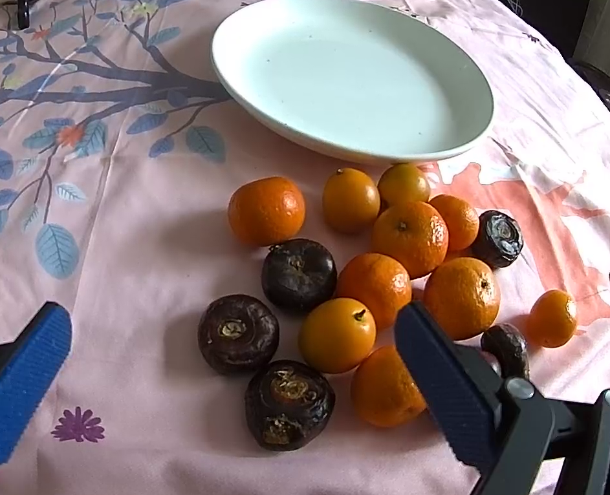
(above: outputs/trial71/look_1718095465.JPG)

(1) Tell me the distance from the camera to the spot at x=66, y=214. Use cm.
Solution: 22.3cm
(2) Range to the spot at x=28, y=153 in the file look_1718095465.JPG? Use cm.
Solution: 24.7cm
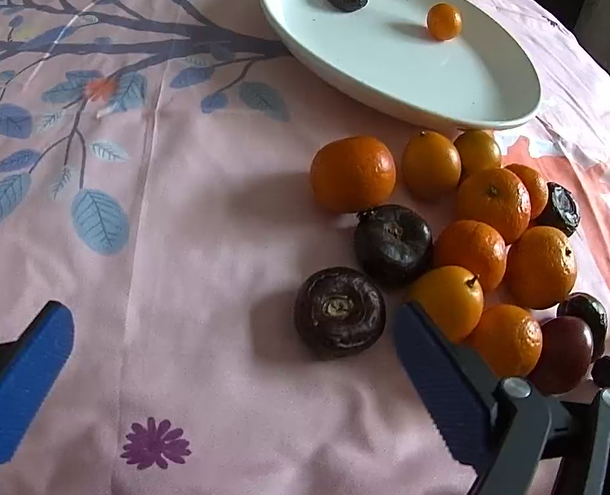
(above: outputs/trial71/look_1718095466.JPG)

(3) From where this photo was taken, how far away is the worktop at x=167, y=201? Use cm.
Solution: 19.2cm
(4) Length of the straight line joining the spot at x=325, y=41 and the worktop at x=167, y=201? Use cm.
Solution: 18.9cm
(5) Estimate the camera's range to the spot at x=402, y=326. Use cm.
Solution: 11.7cm
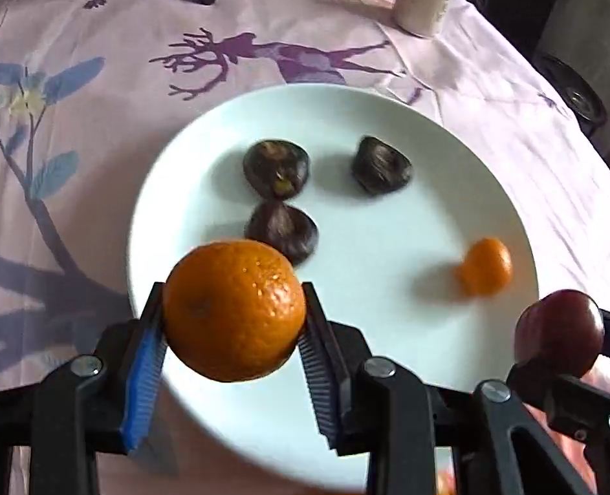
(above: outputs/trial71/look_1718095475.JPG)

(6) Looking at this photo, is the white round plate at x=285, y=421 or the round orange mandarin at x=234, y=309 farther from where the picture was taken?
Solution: the white round plate
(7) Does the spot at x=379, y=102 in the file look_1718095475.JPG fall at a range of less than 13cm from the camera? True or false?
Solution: false
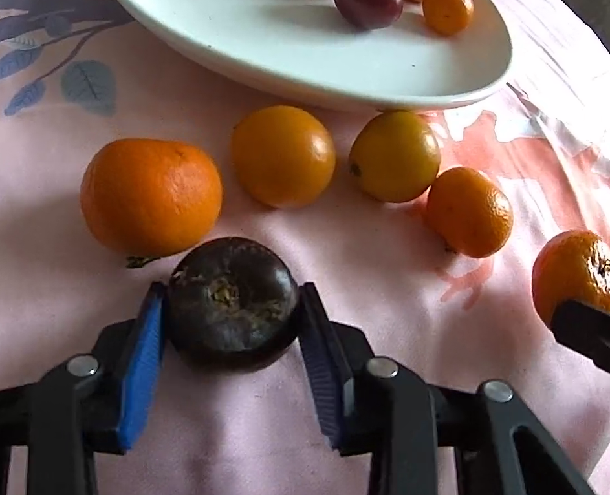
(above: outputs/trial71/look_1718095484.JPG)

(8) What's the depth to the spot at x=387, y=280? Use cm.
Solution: 14.9cm
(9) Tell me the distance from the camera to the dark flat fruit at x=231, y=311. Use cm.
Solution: 10.8cm
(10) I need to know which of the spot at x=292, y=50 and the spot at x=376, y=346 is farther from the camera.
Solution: the spot at x=292, y=50
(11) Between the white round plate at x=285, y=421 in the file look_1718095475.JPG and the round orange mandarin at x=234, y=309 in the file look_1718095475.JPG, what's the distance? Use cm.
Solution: 11.4cm
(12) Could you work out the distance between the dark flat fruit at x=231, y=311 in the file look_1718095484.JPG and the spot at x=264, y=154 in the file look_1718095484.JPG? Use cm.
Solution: 5.3cm
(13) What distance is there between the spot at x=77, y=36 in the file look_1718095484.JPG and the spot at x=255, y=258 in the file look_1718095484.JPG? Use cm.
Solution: 15.8cm
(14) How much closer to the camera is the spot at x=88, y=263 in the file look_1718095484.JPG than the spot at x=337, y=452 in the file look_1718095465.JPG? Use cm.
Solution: 5.4cm
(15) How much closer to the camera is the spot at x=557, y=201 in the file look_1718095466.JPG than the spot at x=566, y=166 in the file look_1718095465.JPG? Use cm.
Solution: 9.5cm
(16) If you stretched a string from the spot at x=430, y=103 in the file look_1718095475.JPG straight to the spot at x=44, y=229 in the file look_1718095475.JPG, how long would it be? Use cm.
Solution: 32.5cm
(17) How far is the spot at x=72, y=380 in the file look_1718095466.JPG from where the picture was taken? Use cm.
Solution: 14.0cm
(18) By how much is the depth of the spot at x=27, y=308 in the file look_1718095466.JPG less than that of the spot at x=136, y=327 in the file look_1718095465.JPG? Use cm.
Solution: 4.8cm
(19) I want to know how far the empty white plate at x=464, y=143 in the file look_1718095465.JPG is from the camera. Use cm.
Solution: 27.8cm
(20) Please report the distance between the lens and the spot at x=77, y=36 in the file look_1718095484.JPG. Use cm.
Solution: 16.1cm
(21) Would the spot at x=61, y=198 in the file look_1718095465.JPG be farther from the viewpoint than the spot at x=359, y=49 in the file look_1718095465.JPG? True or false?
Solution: false
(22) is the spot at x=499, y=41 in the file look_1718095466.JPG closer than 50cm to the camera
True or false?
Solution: true
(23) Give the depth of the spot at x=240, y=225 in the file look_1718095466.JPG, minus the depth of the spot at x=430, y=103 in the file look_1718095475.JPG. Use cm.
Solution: -13.7cm
